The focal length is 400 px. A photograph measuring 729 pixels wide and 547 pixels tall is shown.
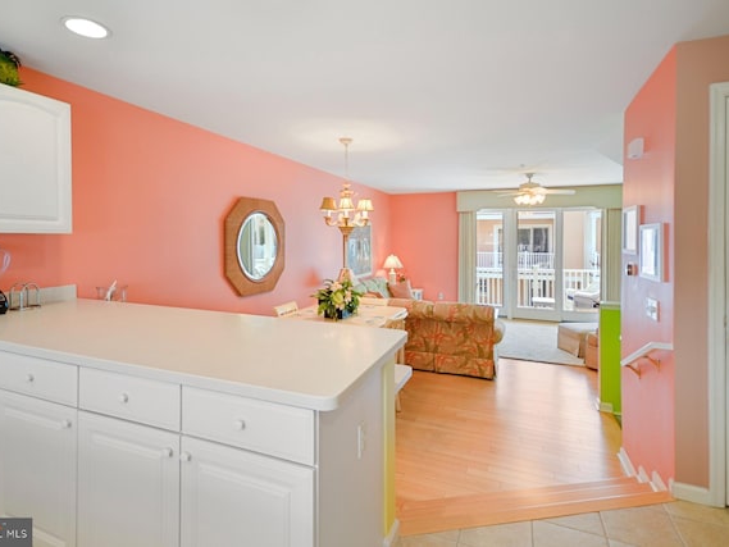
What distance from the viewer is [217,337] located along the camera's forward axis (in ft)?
5.43

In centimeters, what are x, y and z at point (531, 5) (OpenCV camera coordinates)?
(71, -114, 173)

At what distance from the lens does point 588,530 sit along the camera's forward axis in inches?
70.7

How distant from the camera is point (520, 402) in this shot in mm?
4033

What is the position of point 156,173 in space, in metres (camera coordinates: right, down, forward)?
(-1.58, -0.76, 3.01)

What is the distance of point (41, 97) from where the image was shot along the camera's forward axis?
6.60ft

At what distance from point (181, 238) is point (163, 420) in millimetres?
2285

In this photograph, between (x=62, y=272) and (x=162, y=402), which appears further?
(x=62, y=272)

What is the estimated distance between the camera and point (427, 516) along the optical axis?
199 cm

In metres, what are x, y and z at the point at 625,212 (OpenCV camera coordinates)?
(1.84, -0.43, 2.89)

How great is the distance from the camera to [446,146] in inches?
166

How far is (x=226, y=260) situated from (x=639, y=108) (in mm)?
3416

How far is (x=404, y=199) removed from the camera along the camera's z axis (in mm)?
8355

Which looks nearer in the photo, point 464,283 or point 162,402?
point 162,402

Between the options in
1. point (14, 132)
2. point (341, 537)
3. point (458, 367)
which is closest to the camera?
point (341, 537)

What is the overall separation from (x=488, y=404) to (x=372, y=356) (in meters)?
3.02

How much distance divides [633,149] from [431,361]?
3.06m

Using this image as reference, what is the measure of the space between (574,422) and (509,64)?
302cm

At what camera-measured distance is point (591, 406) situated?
13.0 ft

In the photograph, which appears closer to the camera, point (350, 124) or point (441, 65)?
point (441, 65)

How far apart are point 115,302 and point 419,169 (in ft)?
13.7

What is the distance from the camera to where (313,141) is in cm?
394

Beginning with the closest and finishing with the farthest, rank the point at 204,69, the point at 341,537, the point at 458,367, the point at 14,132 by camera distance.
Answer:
the point at 341,537, the point at 14,132, the point at 204,69, the point at 458,367
